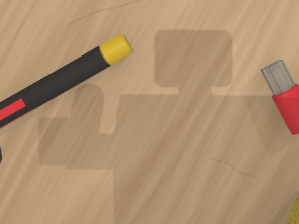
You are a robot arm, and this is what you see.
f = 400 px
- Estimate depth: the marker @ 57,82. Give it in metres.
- About 0.204 m from the camera.
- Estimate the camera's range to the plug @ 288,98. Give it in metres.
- 0.193 m.
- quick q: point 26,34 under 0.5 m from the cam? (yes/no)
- yes
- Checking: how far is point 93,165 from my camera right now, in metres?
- Roughly 0.220 m.
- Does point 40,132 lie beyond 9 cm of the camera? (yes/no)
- yes
